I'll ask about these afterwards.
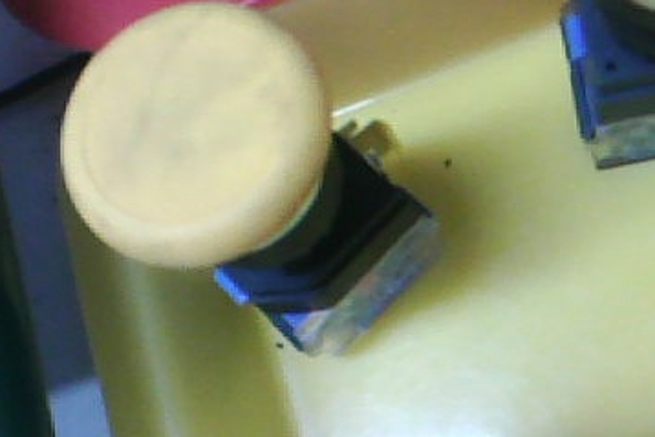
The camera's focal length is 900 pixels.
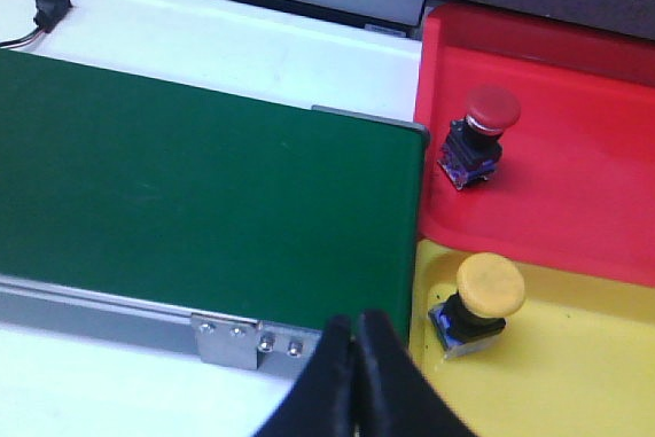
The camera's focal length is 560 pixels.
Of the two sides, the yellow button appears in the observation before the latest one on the left.
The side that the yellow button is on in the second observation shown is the right.
